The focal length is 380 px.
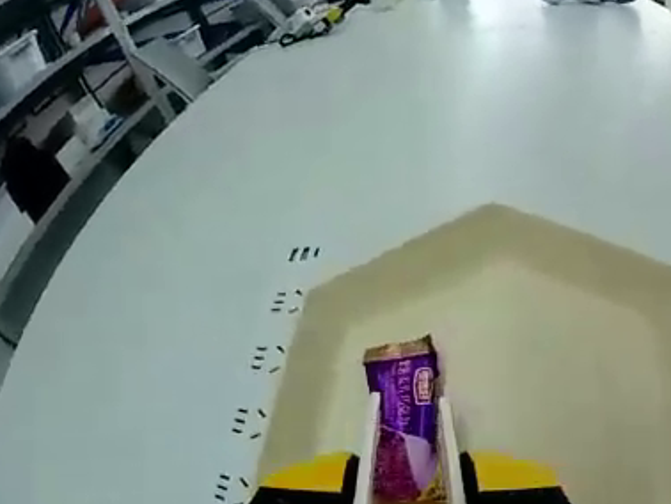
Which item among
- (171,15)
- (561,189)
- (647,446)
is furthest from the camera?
(171,15)

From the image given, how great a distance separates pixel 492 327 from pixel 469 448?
0.061 meters

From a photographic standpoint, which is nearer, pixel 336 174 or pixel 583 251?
pixel 583 251

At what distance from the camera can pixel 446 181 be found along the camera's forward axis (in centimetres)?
26.6

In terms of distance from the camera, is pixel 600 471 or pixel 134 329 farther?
pixel 134 329

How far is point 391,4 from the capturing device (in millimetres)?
866

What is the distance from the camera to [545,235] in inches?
6.55

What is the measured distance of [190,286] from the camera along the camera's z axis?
1.014ft

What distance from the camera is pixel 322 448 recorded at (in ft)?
0.527

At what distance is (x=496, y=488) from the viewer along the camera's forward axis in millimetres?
69

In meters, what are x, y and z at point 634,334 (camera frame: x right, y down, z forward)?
(0.138, 0.036, 0.130)

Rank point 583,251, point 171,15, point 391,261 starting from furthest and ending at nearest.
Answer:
1. point 171,15
2. point 391,261
3. point 583,251

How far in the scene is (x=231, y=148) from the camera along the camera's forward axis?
491 mm

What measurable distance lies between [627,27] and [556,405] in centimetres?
64.1

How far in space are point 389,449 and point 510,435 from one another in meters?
0.053

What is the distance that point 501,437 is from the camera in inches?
5.26

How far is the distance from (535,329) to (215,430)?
190mm

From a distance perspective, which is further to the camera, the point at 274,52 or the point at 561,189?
the point at 274,52

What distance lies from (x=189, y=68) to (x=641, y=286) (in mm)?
1734

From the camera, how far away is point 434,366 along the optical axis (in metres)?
0.155

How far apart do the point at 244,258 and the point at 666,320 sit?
0.952 ft

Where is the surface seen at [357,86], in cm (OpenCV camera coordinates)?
(2.2, -22.6, 47.5)

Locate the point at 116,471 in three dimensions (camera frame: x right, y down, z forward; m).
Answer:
(-0.175, 0.153, 0.210)
